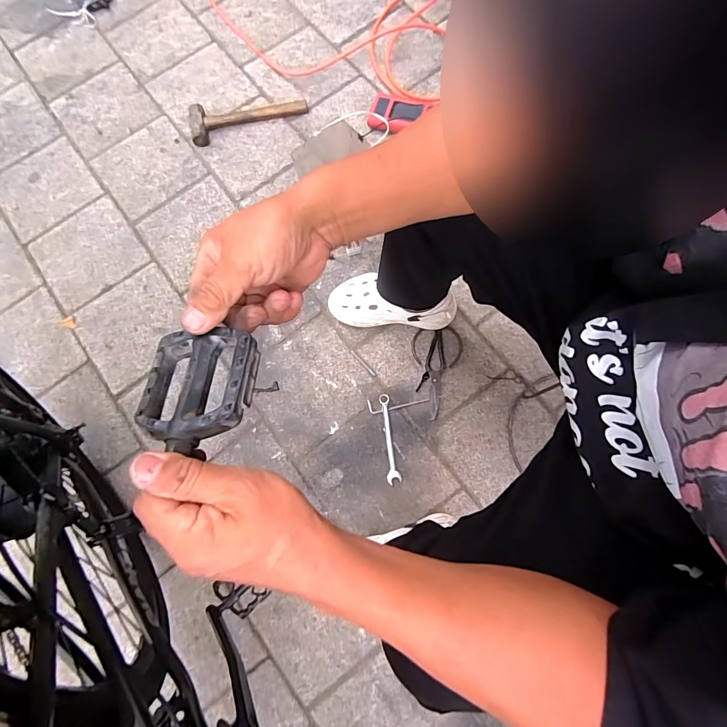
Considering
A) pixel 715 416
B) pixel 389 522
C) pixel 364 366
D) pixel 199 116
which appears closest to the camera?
pixel 715 416

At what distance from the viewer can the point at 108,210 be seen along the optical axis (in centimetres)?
102.5

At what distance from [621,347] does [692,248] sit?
12.1cm

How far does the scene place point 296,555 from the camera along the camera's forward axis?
0.836 feet

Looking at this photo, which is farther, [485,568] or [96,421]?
[96,421]

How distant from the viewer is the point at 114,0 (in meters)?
1.185

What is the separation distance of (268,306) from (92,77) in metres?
1.309

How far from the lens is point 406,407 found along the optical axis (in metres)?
0.884

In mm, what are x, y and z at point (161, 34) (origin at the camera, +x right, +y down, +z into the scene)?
(-581, -946, 1157)

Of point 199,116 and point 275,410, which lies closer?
point 275,410

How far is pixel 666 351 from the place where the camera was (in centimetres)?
29.8

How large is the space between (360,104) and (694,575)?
3.928 feet

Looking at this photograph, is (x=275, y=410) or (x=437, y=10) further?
(x=437, y=10)

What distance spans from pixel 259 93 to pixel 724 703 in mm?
1372

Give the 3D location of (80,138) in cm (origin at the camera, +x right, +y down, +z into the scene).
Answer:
(-76.9, -61.2, 109.2)

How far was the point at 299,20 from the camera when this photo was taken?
1158 mm

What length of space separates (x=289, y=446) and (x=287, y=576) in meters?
0.639

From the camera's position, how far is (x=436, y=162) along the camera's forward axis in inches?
13.37

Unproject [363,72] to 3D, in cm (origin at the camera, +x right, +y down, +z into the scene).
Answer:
(0.1, -80.1, 110.6)

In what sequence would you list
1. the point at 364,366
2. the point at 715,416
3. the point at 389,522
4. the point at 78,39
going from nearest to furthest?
1. the point at 715,416
2. the point at 389,522
3. the point at 364,366
4. the point at 78,39

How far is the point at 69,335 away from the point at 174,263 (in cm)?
29.7

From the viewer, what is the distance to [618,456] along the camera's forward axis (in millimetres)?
377

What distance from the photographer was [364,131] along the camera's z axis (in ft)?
3.477
